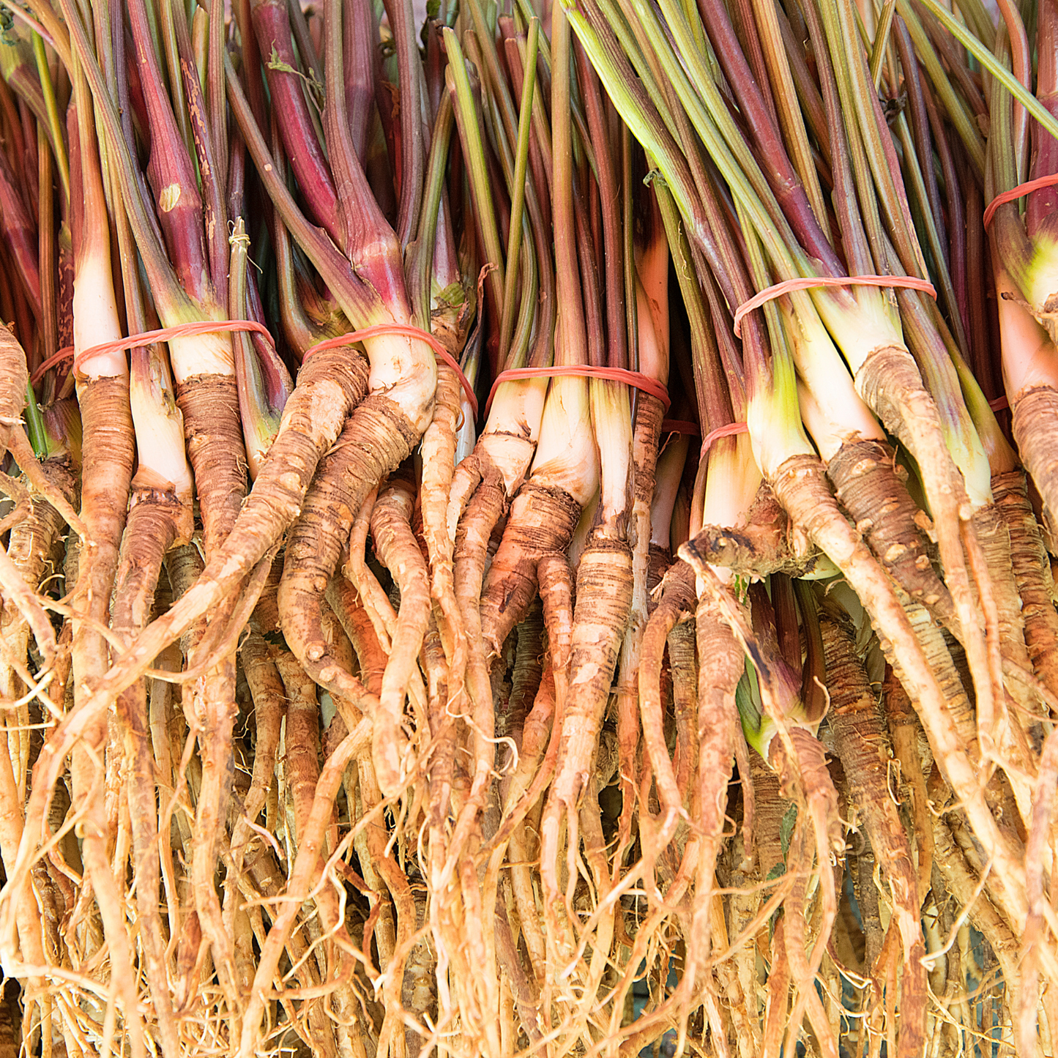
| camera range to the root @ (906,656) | 36.4 cm |
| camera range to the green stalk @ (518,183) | 46.5 cm |
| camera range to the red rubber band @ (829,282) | 40.4 cm |
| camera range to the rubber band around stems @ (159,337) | 43.2 cm |
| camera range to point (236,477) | 41.9 cm |
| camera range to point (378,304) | 44.5 cm |
